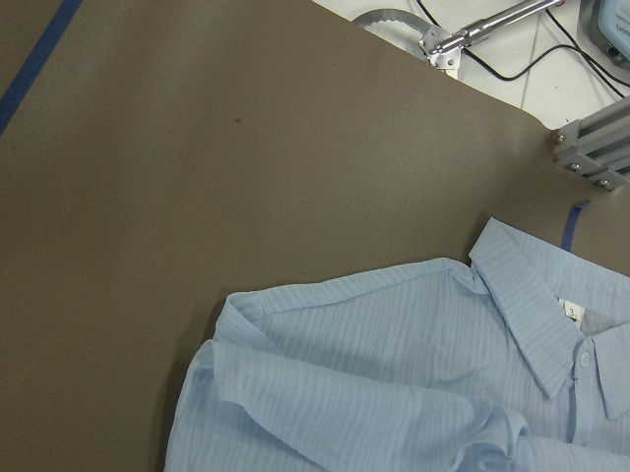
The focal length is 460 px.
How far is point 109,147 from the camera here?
27.4cm

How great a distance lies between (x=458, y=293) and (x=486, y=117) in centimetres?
15.0

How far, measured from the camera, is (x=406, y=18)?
48.8 cm

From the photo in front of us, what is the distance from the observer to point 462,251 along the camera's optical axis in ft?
1.116

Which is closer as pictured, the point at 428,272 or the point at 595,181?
the point at 428,272

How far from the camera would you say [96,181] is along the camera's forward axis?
0.268 metres

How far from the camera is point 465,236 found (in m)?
0.344

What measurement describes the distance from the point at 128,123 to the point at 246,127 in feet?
0.240

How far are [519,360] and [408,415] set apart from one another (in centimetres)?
10.0

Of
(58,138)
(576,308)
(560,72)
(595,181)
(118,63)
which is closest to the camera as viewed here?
(58,138)

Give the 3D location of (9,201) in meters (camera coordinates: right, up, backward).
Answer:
(-0.168, 0.021, -0.251)

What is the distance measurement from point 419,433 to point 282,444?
92 mm

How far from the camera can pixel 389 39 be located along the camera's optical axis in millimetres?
483

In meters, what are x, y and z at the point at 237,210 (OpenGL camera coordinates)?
(-0.049, 0.018, -0.291)

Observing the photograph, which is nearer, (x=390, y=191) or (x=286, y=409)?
(x=286, y=409)

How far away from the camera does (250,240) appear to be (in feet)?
0.952

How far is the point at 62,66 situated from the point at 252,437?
0.814 ft

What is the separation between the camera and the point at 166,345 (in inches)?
10.29

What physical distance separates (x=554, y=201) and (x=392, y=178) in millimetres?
150

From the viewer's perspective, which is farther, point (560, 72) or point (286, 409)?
point (560, 72)

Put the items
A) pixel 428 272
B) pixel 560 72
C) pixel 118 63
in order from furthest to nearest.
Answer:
pixel 560 72, pixel 428 272, pixel 118 63

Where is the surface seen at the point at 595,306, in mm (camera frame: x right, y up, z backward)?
(226, -55, -370)

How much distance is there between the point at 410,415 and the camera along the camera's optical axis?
0.979 ft
